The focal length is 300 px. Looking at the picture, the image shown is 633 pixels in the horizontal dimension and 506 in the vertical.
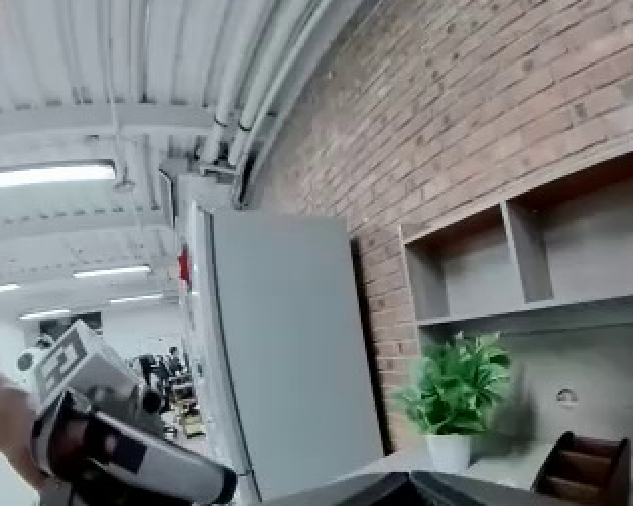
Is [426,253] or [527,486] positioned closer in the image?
[527,486]

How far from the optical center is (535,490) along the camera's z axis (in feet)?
0.827

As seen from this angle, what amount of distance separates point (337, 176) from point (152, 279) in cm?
370.0

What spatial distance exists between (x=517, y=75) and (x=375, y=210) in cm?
66.4

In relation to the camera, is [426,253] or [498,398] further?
[426,253]

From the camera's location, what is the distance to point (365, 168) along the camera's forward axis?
123.8cm

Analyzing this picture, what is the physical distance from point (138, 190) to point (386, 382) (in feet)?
11.905

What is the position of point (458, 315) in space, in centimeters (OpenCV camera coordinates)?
(30.4, 12.9, 60.3)

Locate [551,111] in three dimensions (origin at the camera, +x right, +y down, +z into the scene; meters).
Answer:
(0.484, -0.345, 0.542)

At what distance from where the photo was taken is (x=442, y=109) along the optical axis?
856 mm

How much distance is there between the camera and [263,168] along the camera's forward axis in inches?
108.40

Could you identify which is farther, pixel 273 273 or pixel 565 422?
pixel 273 273

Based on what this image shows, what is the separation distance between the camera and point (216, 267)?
0.994m

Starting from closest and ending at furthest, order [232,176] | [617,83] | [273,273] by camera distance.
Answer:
1. [617,83]
2. [273,273]
3. [232,176]

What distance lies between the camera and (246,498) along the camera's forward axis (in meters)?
0.786

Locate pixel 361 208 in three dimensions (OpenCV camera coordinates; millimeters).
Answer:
(178, -182, 1260)

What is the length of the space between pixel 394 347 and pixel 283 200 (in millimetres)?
1442

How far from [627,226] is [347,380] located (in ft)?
3.149

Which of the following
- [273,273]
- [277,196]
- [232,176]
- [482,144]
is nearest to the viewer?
[482,144]

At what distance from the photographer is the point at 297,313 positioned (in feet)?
3.435

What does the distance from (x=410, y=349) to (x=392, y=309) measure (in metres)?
0.166

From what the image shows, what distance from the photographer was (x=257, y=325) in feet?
3.230

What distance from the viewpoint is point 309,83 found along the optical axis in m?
1.847
